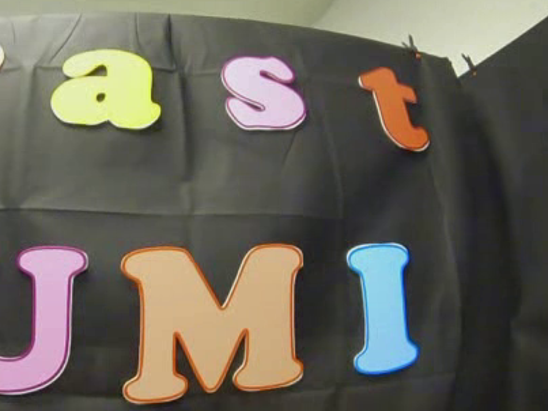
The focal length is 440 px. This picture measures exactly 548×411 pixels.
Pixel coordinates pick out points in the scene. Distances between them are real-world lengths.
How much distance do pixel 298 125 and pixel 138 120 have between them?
334 mm

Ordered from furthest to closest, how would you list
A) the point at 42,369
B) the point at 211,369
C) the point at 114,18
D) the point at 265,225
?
the point at 114,18
the point at 265,225
the point at 211,369
the point at 42,369

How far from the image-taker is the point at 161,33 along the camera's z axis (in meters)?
0.94

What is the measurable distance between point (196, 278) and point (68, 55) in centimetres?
63.1

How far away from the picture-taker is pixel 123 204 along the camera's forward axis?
72.7 cm

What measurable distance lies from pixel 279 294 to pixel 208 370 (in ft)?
0.64

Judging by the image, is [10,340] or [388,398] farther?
[388,398]

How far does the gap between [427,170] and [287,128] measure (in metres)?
0.35

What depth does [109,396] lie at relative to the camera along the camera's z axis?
0.60 metres

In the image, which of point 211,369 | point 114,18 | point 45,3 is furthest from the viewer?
point 45,3

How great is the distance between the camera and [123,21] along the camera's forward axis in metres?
0.94

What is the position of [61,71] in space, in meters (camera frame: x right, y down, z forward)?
(-0.427, -0.348, 0.821)

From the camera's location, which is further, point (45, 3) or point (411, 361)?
point (45, 3)

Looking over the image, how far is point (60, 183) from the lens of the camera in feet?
2.32

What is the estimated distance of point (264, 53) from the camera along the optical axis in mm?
976

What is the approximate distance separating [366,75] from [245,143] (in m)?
0.42

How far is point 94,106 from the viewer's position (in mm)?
801

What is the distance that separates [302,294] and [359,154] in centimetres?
35.4

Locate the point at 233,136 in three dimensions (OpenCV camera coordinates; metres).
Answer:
(-0.075, -0.153, 0.859)

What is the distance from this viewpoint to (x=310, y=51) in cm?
102.4

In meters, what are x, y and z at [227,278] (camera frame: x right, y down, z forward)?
(-0.078, 0.141, 0.736)

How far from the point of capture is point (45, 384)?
56.2 cm

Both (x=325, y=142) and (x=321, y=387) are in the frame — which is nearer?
(x=321, y=387)
